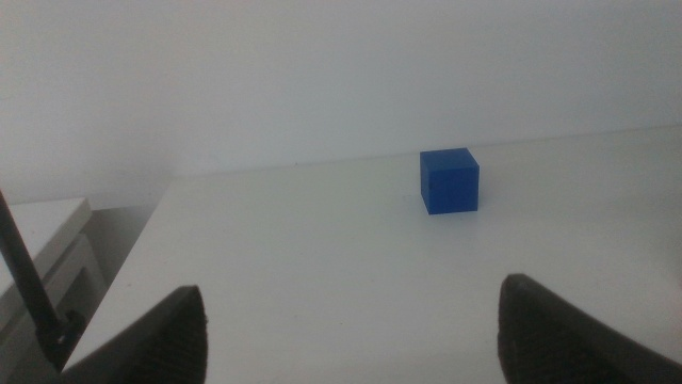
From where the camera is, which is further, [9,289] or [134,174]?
[134,174]

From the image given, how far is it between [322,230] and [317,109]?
186 mm

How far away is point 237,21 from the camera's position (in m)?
0.555

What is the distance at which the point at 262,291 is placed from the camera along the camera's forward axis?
410 mm

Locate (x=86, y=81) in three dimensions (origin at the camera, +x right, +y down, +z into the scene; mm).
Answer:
(-309, -135, 578)

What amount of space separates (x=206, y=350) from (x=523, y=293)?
0.075 meters

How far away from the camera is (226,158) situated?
0.631m

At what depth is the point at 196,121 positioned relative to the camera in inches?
23.88

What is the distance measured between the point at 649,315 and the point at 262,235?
33.8cm

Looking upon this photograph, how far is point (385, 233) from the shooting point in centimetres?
47.4

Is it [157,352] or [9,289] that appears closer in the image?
[157,352]

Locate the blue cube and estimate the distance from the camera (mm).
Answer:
(448, 180), 478 mm

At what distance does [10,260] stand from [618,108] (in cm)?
69.8

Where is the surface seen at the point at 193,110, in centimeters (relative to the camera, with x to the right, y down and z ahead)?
(-19.0, -10.4, 60.1)

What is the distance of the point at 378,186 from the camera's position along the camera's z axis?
56.7 cm

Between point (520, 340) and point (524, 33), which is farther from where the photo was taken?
point (524, 33)

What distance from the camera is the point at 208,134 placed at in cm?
61.5

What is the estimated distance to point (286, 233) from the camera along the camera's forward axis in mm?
492
